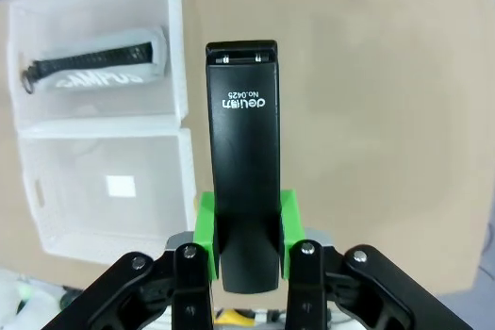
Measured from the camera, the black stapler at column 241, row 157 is 0.121m away.
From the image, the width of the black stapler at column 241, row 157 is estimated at 0.024m.
